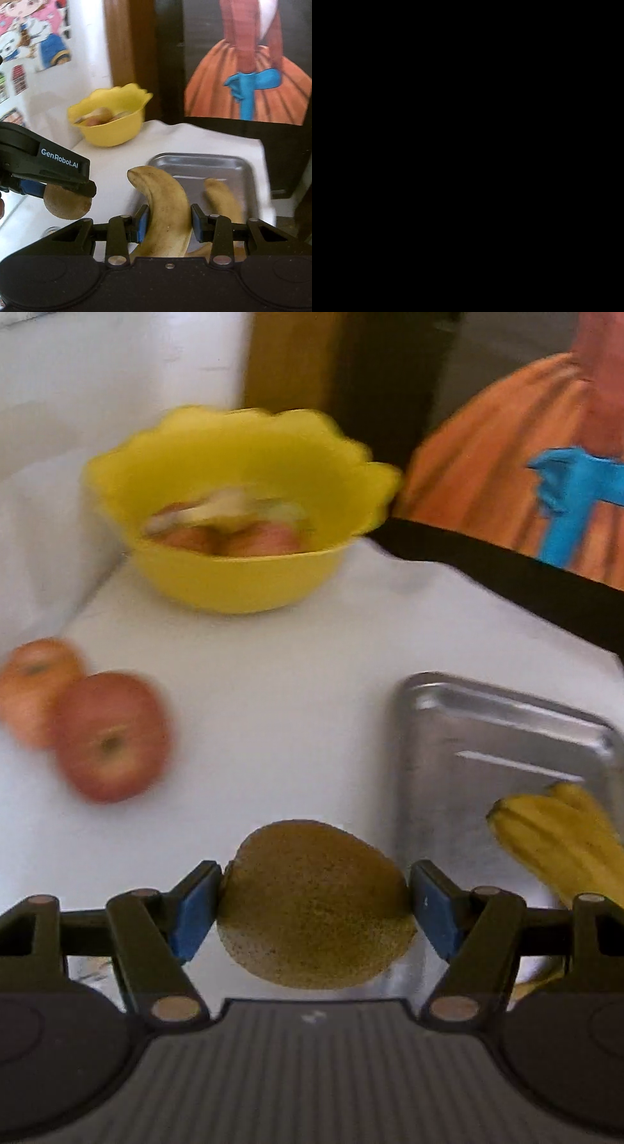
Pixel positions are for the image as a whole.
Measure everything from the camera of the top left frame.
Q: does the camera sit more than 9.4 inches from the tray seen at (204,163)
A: yep
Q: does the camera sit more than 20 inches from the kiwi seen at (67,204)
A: nope
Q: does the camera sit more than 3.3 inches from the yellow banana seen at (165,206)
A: yep
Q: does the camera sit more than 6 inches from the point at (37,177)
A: nope
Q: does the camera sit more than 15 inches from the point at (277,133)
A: yep
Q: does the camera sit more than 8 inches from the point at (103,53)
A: yep
